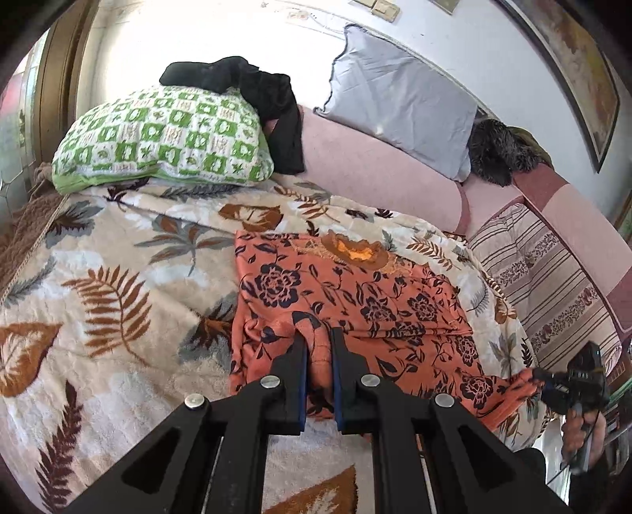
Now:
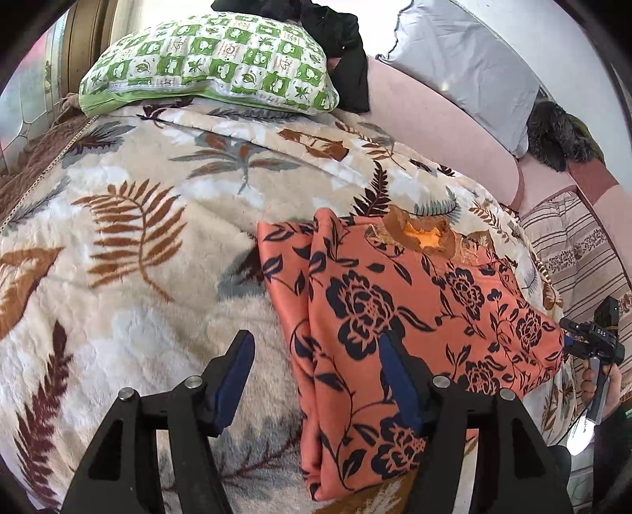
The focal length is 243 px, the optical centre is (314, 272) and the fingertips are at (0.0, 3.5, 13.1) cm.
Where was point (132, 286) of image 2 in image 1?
[120, 355]
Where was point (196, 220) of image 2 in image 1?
[158, 303]
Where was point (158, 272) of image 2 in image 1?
[136, 344]
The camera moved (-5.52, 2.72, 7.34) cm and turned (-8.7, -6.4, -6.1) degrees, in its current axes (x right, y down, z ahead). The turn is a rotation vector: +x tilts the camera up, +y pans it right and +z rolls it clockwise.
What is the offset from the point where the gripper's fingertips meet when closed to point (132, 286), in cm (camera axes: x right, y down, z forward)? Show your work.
Match in image 1: (120, 355)
Lens distortion: too large to triangulate
Depth by eye ≈ 14.6 cm
Right of the camera ≈ -13.8 cm
Down from the camera ≈ 1.1 cm
Offset = (right, down, depth) - fingertips = (-13.8, 1.1, 14.6) - (0.0, 3.5, 13.1) = (-13.8, -2.4, 1.5) cm
Would the fingertips close on that exact spot? no
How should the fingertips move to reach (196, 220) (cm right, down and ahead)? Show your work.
Match in image 1: (158, 303)
Lens distortion: too large to triangulate
Depth by eye ≈ 20.7 cm
Right of the camera ≈ -11.2 cm
Down from the camera ≈ -4.9 cm
Offset = (right, down, depth) - fingertips = (-11.2, -4.9, 20.7) - (0.0, 3.5, 13.1) = (-11.2, -8.4, 7.6) cm
Would the fingertips close on that exact spot? no
